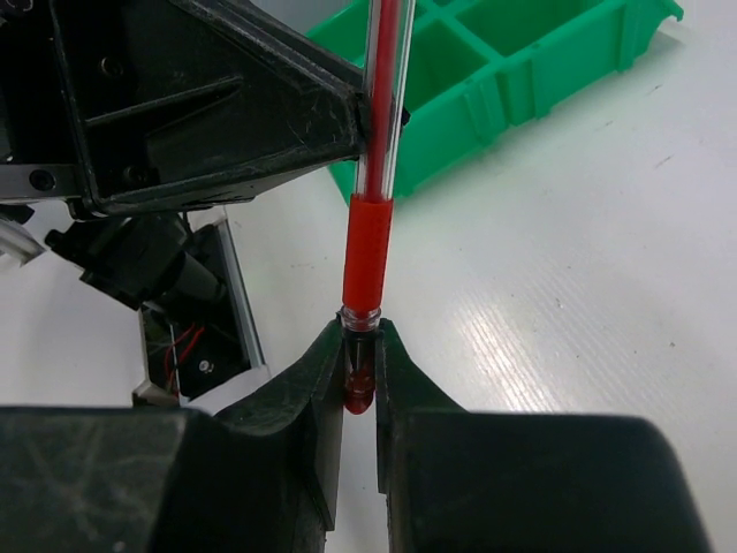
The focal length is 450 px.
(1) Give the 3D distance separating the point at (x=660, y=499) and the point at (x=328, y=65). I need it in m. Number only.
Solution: 0.104
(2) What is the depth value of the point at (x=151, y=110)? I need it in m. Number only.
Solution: 0.118
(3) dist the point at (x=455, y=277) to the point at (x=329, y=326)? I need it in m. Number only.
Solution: 0.258
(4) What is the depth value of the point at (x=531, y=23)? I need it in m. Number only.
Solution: 0.476
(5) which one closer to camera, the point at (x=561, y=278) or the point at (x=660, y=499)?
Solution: point at (x=660, y=499)
